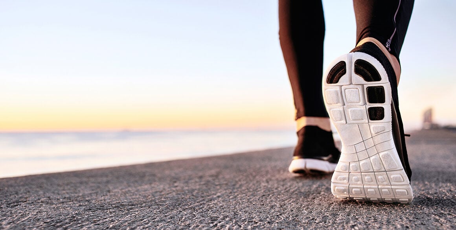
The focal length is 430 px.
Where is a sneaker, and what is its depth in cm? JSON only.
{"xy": [368, 128], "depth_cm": 55.9}
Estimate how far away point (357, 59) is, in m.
0.546
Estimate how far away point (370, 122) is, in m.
0.557
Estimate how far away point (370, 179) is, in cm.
55.9
